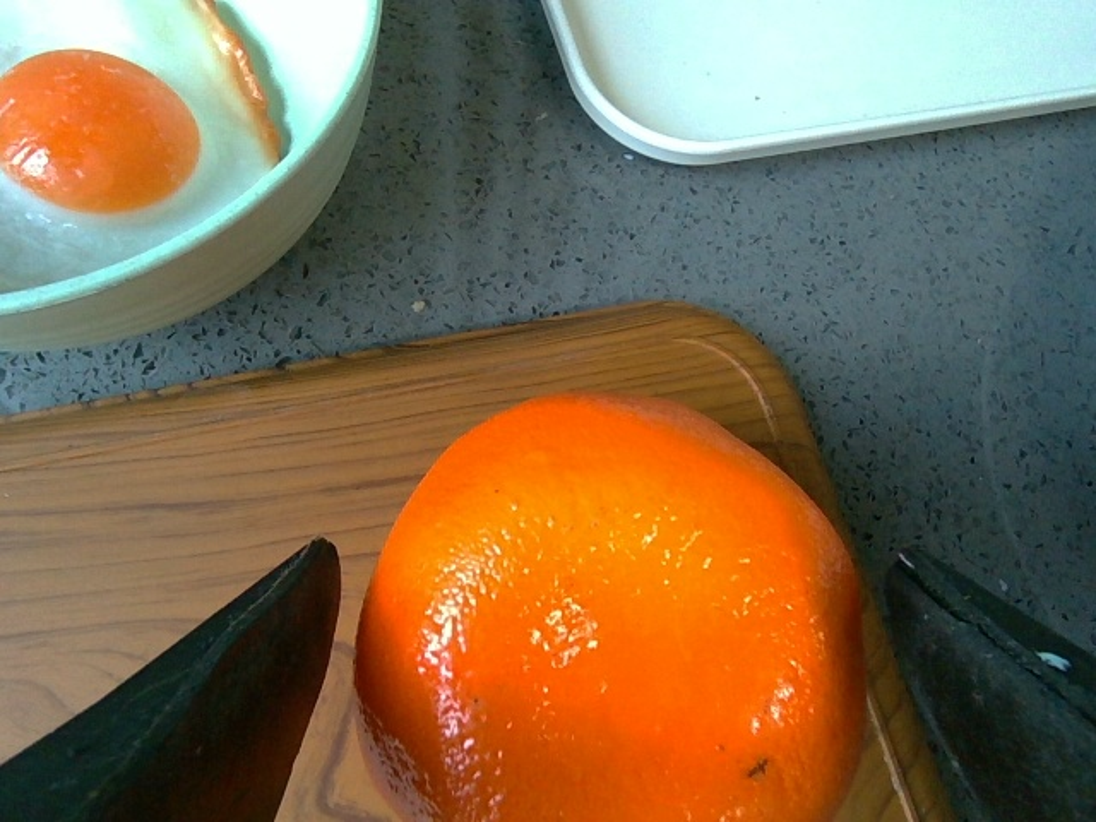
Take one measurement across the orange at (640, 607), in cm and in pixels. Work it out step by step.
Real size ~ 6.2 cm
Endpoints: (363, 607), (858, 607)
Apparent size = 858 - 363 = 495 px
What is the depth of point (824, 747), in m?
0.076
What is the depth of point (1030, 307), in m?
0.193
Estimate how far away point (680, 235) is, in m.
0.181
